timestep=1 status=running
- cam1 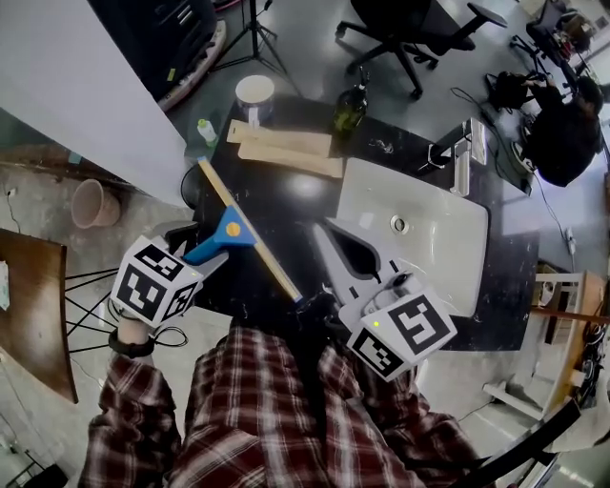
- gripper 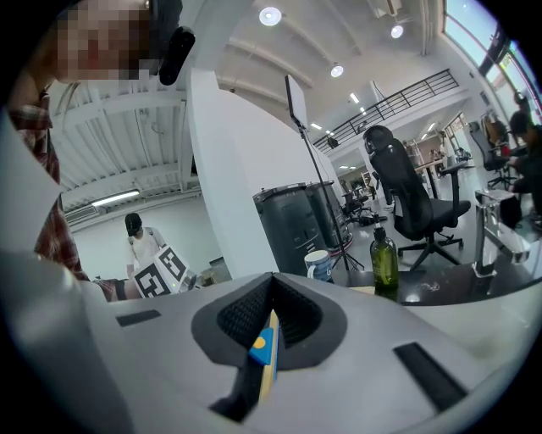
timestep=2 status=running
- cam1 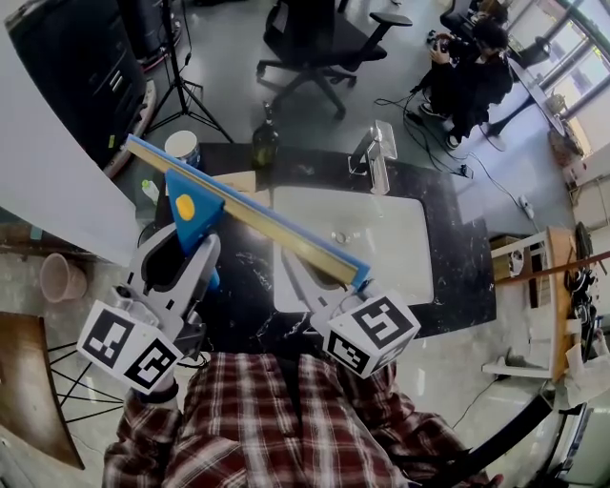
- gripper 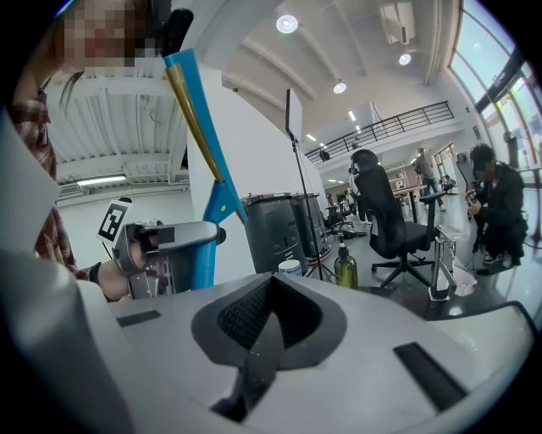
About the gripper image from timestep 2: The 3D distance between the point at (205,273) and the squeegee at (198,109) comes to 7.1 in.
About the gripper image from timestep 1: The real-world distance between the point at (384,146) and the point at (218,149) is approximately 41.9 in.
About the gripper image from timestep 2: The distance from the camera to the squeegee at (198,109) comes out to 2.9 in.
